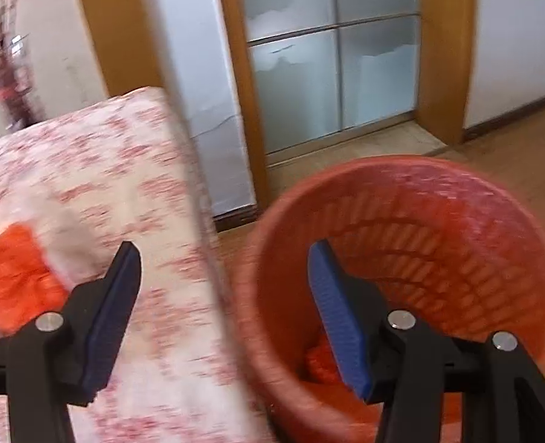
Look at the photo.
> What distance separates the spot at pixel (x=503, y=113) from the camera? Answer in cm. Roughly is fine. Reply in plain English.
Looks like 163 centimeters.
> Looking at this photo, would you say the spot at pixel (x=165, y=61) is nearer to the camera than the red slatted basket @ (x=403, y=254)? True or false?
False
> between the orange bag @ (x=11, y=278) and the spot at pixel (x=83, y=356) which is further from camera
Reply in plain English.
My answer is the orange bag @ (x=11, y=278).
> Determine whether the spot at pixel (x=510, y=80) is positioned farther from the camera than the spot at pixel (x=222, y=379). True or false?
True
> I want to know how far the spot at pixel (x=362, y=202) is from the camera. Answer in cm. Roughly is fine. Reply in plain English.
Its depth is about 39 centimeters.
> Next, the distance between the red slatted basket @ (x=403, y=254) and the orange bag @ (x=11, y=278). Answer in cm. Roughly is fine. Reply in plain English.
It's about 41 centimeters.
